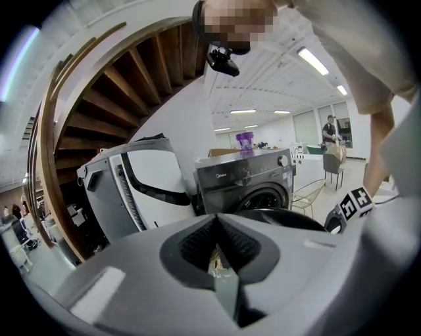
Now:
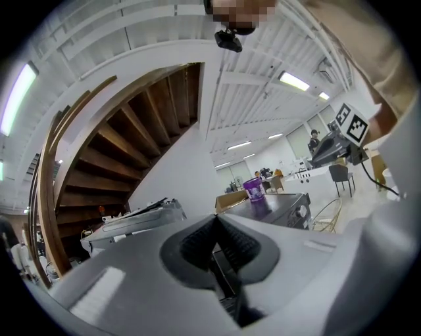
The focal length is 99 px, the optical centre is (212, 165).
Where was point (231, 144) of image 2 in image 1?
[234, 108]
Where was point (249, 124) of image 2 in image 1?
[258, 91]
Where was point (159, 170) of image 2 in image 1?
[158, 120]
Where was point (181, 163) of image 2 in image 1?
[181, 114]
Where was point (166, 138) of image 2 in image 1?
[168, 87]
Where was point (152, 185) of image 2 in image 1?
[150, 134]
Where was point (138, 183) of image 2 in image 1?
[135, 131]
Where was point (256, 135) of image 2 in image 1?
[263, 106]
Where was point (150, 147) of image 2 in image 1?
[151, 95]
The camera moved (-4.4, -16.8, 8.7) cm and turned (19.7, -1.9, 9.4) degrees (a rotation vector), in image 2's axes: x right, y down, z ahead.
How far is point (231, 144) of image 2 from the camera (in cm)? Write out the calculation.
In image 1: (234, 108)
Lens distortion: too large to triangulate
Depth by eye ~ 411.1 cm
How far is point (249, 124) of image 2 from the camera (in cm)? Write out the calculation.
In image 1: (258, 91)
Lens distortion: too large to triangulate
Depth by eye ~ 299.6 cm
